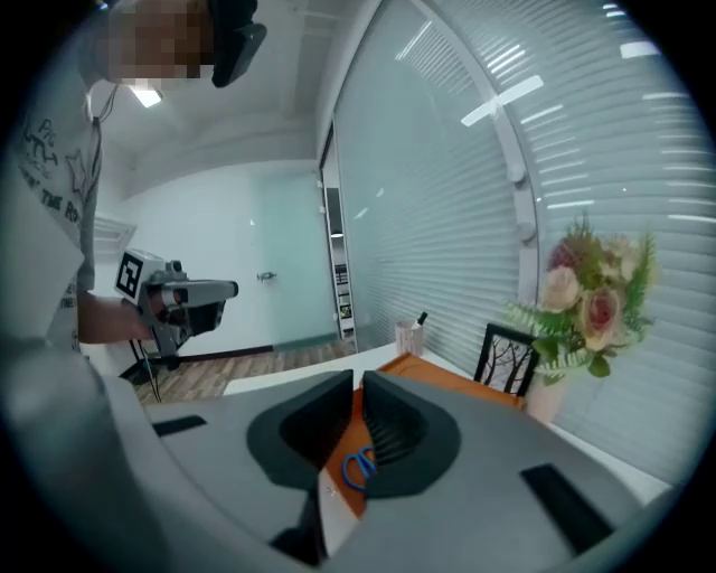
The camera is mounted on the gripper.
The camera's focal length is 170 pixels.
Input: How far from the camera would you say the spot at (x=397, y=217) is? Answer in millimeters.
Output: 598 millimeters
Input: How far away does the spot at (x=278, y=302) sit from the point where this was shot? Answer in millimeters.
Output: 2031 millimeters
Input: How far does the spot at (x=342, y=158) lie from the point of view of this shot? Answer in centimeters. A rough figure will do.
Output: 104 centimeters
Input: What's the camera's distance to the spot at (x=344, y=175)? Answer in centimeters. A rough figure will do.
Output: 108 centimeters
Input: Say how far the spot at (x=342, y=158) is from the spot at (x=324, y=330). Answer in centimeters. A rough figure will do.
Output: 202 centimeters
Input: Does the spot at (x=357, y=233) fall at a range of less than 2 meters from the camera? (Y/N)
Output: Y
